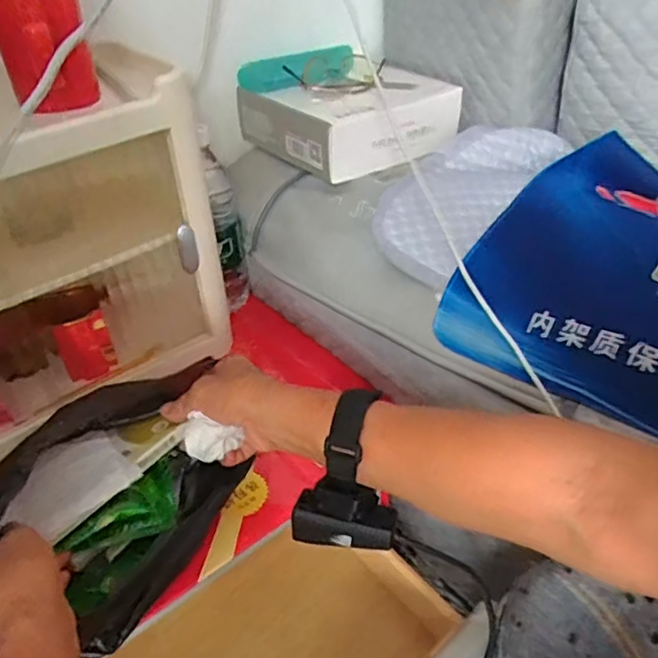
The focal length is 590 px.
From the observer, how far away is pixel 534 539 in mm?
333

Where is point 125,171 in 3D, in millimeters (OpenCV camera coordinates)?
(-227, -175, 662)

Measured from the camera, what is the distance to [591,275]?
0.529 m

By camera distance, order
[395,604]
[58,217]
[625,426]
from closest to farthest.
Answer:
[625,426], [395,604], [58,217]

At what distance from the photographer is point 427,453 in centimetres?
36.3

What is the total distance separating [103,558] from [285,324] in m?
0.354

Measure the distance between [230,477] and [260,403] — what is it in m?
0.109

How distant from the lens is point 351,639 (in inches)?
22.39

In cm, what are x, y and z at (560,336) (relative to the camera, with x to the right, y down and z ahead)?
(19.5, 0.7, 50.0)

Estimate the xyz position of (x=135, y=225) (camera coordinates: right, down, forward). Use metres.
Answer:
(-0.225, -0.120, 0.690)

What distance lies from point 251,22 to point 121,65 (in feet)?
0.927

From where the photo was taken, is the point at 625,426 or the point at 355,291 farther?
the point at 355,291

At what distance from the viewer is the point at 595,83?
0.658 metres

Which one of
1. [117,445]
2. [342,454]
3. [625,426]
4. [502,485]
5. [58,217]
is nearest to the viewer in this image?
[502,485]

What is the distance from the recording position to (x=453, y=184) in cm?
63.6

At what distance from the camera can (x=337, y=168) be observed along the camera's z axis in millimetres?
663

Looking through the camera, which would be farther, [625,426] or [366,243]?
[366,243]

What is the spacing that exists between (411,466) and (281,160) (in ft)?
1.628

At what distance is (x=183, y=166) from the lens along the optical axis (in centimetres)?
55.1

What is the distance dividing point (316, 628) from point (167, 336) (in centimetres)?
42.4

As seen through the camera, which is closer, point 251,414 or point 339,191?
point 251,414

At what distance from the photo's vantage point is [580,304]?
0.499 meters

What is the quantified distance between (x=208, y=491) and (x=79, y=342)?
0.233 meters
